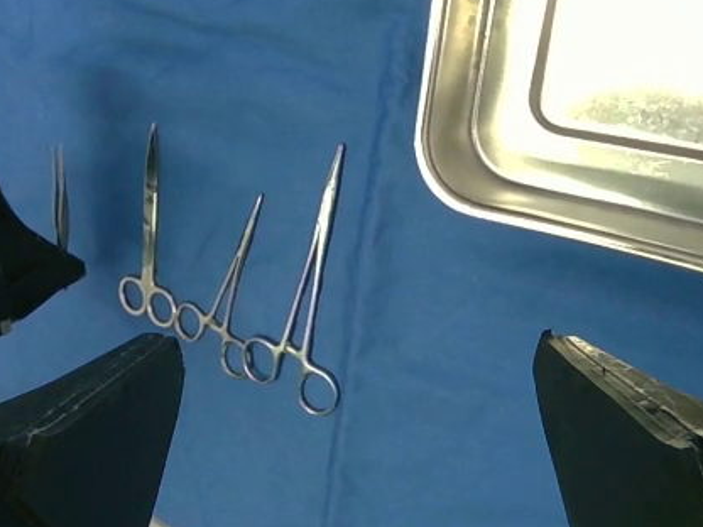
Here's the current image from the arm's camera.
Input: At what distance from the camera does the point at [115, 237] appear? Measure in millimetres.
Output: 460 millimetres.
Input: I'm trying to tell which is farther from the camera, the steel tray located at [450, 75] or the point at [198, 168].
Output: The point at [198, 168].
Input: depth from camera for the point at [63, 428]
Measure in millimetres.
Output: 93 millimetres.
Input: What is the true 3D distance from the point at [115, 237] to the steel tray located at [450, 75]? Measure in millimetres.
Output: 282 millimetres.
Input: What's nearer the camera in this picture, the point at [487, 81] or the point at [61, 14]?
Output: The point at [487, 81].
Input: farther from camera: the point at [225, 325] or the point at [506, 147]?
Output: The point at [225, 325].
